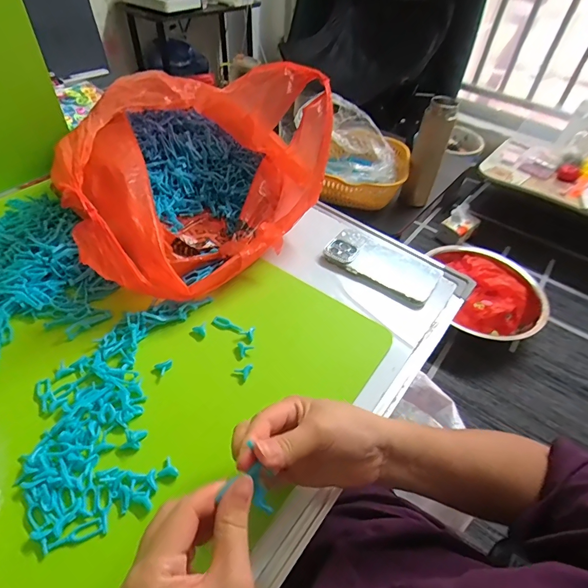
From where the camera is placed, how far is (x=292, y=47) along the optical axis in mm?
1656

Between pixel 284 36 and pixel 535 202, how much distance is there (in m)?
1.293

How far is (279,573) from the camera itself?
32.4cm

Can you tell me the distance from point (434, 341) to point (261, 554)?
28.7cm

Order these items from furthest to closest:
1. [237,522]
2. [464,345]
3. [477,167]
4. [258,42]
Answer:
[258,42]
[477,167]
[464,345]
[237,522]

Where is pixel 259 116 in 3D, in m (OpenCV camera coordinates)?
(-0.054, -0.276, 0.598)

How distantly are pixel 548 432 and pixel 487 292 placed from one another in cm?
36.6

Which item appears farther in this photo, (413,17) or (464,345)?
(413,17)

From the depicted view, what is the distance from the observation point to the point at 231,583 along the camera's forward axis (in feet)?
0.706

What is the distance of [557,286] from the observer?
1145 millimetres

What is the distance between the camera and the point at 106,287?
47.7 centimetres

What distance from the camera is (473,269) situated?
1071 millimetres

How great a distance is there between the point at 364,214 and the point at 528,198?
81.4 cm

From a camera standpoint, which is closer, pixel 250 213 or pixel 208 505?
pixel 208 505

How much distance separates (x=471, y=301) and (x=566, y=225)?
0.659 meters

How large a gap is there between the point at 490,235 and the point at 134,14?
1.517 meters

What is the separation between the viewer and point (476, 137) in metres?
1.360

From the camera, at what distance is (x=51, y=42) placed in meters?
1.246

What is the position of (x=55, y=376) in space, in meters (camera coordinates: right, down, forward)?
(-0.244, 0.085, 0.393)

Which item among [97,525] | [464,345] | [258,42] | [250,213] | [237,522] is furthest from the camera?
[258,42]

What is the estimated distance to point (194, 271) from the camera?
501 mm

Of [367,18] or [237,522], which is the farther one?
[367,18]

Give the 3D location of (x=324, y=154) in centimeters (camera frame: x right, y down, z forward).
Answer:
(4.2, -19.2, 52.7)
